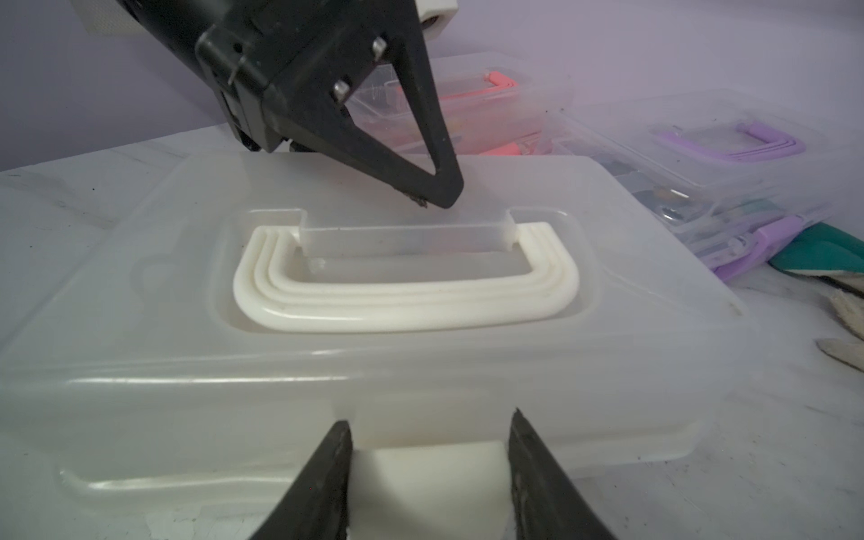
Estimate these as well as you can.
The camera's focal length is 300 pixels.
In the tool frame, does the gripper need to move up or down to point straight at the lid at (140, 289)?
Up.
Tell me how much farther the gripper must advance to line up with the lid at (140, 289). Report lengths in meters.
Roughly 0.026m.
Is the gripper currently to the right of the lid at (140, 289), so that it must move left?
Yes.
